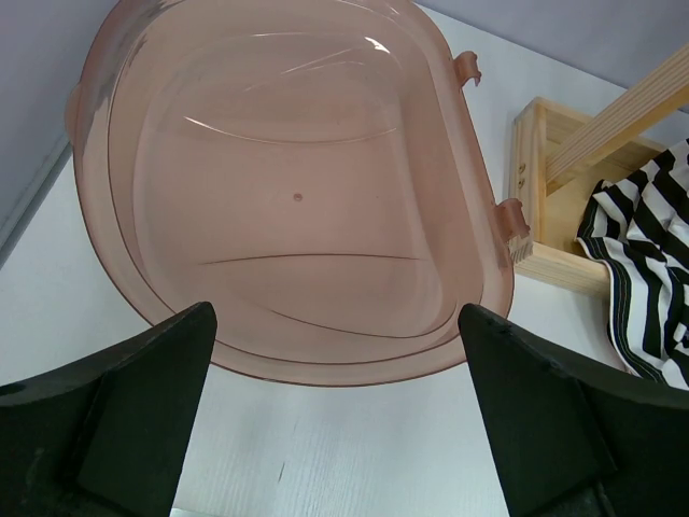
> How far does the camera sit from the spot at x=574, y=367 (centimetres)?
It's roughly 8.9 centimetres from the lens.
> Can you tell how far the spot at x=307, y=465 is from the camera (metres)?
Its depth is about 0.363 metres.
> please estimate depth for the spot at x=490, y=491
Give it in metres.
Roughly 0.392 metres from the viewpoint.
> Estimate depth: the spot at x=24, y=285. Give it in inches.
Estimated at 14.2 inches.
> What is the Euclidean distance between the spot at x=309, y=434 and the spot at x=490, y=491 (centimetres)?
roughly 18.1 centimetres
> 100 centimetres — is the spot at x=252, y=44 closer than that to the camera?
yes
